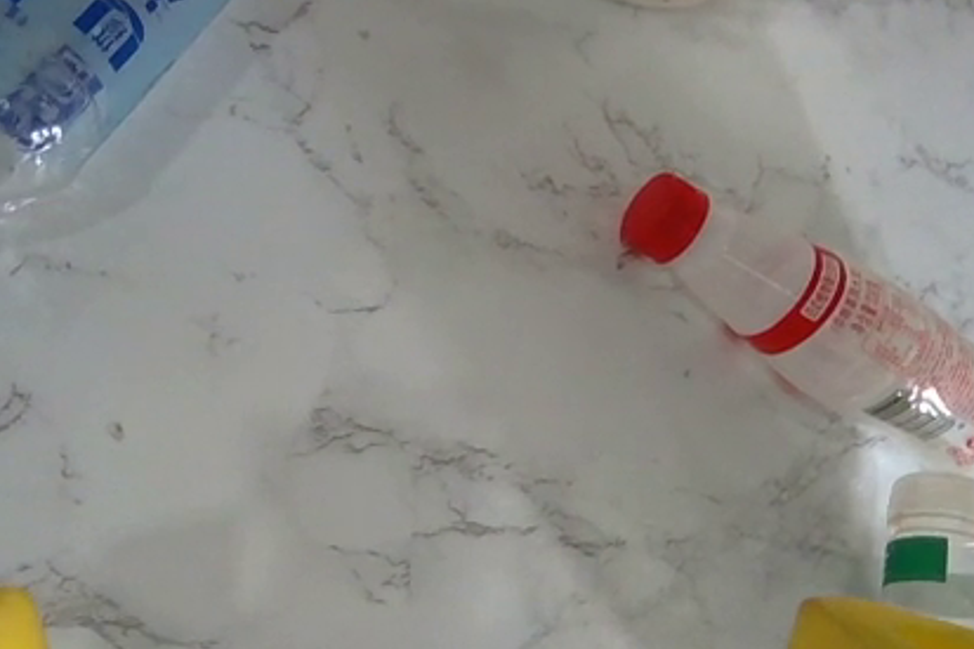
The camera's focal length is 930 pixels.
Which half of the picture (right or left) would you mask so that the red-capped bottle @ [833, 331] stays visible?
left
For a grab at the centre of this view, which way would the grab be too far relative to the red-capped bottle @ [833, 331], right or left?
left
